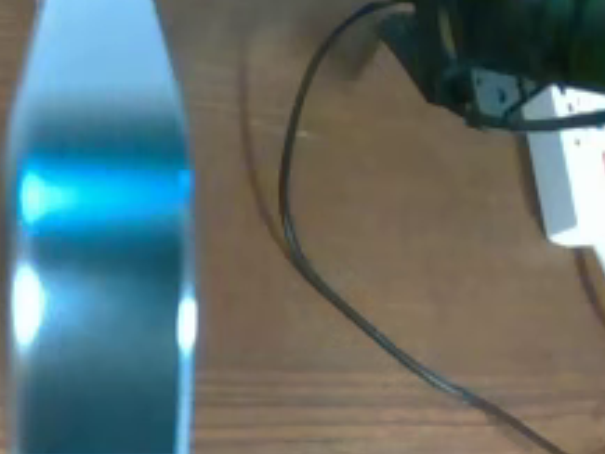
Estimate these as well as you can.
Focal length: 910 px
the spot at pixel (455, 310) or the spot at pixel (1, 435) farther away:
the spot at pixel (455, 310)
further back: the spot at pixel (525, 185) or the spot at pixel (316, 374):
the spot at pixel (525, 185)
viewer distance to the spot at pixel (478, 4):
464 mm
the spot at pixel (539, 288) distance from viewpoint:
592 mm
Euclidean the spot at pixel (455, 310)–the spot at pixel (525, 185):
109 mm
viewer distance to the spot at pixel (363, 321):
508 mm
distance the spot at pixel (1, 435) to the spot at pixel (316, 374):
173 mm
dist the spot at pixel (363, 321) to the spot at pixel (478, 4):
168 mm
